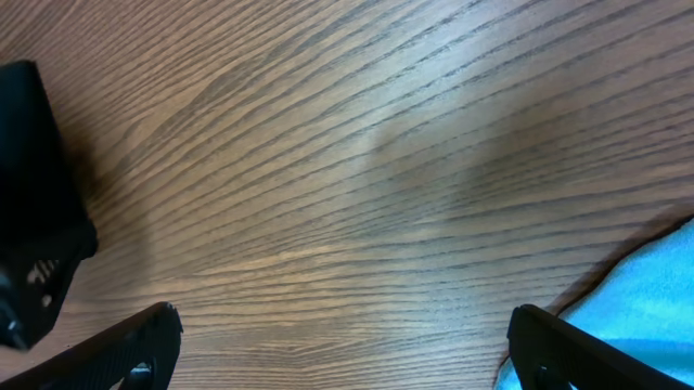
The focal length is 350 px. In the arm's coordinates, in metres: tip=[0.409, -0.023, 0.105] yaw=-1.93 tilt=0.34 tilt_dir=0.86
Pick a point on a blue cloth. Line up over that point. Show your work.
Blue cloth: pixel (634, 313)
Spot straight below the gripper: (408, 197)
Error right in the picture ~ 0.114 m
Error up in the picture ~ -0.045 m
Picture right, in the arm's axes = (cos(yaw), sin(yaw)) = (cos(-1.93), sin(-1.93)) = (-0.352, -0.936)
Picture up, in the arm's axes = (-sin(yaw), cos(yaw)) = (0.936, -0.352)
Move = error right * picture right + error up * picture up = 0.114 * (-0.352, -0.936) + (-0.045) * (0.936, -0.352) = (-0.082, -0.091) m
Goal = tip + move = (0.409, -0.023) + (-0.082, -0.091) = (0.327, -0.114) m
Distance to move = sqrt((-0.082)**2 + (-0.091)**2) = 0.122 m
Lined up before moving (within 0.02 m)? 0.122 >= 0.02, so no
